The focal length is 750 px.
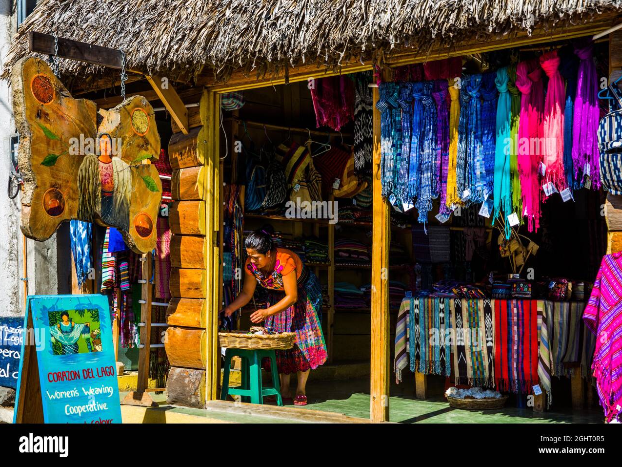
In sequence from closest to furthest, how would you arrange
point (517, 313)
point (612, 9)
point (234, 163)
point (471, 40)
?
point (612, 9)
point (471, 40)
point (517, 313)
point (234, 163)

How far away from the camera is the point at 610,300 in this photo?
5.01 meters

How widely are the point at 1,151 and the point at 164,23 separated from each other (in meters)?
3.66

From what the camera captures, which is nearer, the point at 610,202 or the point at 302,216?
the point at 610,202

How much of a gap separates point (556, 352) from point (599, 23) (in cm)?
307

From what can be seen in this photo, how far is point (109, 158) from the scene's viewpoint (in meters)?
6.09

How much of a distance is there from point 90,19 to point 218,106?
1597 millimetres

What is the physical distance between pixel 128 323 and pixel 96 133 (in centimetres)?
285

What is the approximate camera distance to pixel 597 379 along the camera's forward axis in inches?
200

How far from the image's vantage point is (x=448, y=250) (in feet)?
31.8

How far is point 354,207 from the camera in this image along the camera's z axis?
9.80 m

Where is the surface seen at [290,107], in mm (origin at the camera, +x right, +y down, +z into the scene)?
(-272, -1633, 9727)

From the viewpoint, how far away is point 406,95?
6.25m

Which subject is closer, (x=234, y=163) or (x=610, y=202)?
(x=610, y=202)

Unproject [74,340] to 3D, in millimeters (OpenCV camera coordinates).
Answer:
(-1677, 761, 5338)

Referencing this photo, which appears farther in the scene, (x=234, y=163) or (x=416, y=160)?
(x=234, y=163)

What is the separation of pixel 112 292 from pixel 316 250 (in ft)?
8.38

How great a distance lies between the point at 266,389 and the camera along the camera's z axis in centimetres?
708

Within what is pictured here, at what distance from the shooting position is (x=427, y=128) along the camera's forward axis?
20.5ft

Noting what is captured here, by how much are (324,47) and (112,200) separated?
210 centimetres

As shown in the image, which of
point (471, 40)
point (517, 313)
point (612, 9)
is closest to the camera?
point (612, 9)

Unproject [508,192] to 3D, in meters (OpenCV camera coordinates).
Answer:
(1.53, -0.32, 5.81)

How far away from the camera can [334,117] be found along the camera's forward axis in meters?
7.39
